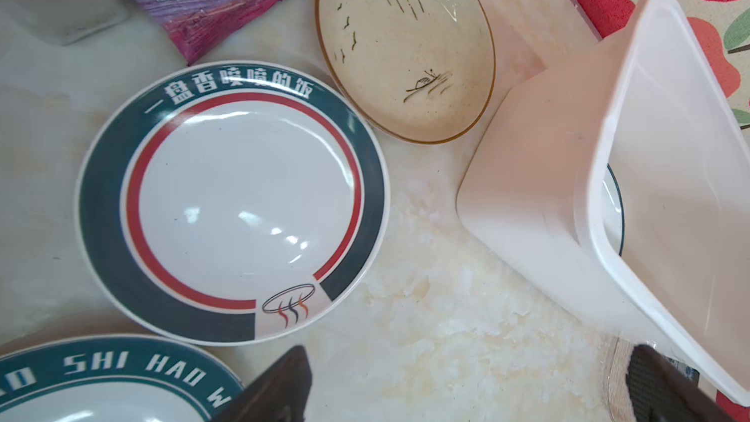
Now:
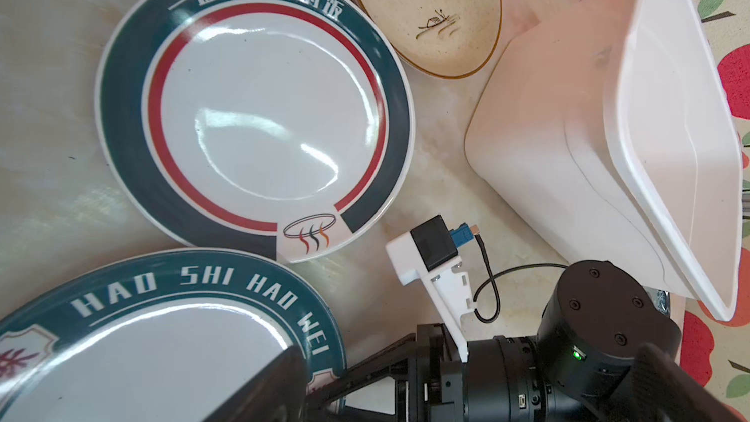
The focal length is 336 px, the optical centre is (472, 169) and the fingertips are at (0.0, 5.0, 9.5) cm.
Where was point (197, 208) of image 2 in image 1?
[173, 294]
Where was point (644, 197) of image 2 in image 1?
[627, 294]
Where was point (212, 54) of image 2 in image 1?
[189, 145]
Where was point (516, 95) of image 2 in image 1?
[505, 159]
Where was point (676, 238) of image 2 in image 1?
[672, 332]
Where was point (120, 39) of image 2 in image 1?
[101, 145]
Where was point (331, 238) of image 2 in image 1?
[310, 309]
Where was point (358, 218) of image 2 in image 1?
[337, 286]
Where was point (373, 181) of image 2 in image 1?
[350, 248]
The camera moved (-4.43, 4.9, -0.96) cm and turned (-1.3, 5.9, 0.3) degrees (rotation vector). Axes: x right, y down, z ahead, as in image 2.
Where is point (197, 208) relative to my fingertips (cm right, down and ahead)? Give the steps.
In image 1: (173, 294)
Lens distortion: small
Corrected for the turn = (173, 294) rotated by (1.3, -5.9, -0.3) degrees = (108, 300)
Parallax in y = 300 - 208 = 92 px
Pixels from centre = 300 - 169 = 131 px
Depth = (focal length * move down - pixels from centre * move ahead) / parallax = (336 * 4.9 - 131 * (-0.96)) / 92 = (1646.4 - (-125.76)) / 92 = 1772.16 / 92 = 19.3 cm
Right of the camera: about -15.7 cm
Down from the camera: about 2.1 cm
From the fingertips = (right, down, depth) - fingertips = (-15.7, 2.1, 19.3) - (0.0, 5.0, 9.5) = (-15.7, -2.9, 9.8) cm
Between the fingers? no
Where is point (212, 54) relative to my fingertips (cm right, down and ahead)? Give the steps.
In image 1: (189, 145)
Lens distortion: small
Corrected for the turn = (189, 145) rotated by (1.3, -5.9, -0.3) degrees = (123, 136)
Parallax in x = 123 - 212 = -89 px
Pixels from centre = 123 - 472 = -349 px
Depth = (focal length * move right - pixels from centre * move ahead) / parallax = (336 * (-4.43) - (-349) * (-0.96)) / (-89) = (-1488.48 - 335.04) / (-89) = -1823.52 / (-89) = 20.5 cm
Right of the camera: about -15.9 cm
Down from the camera: about -6.5 cm
From the fingertips = (right, down, depth) - fingertips = (-15.9, -6.5, 20.5) - (0.0, 5.0, 9.5) = (-15.9, -11.5, 11.0) cm
Between the fingers? no
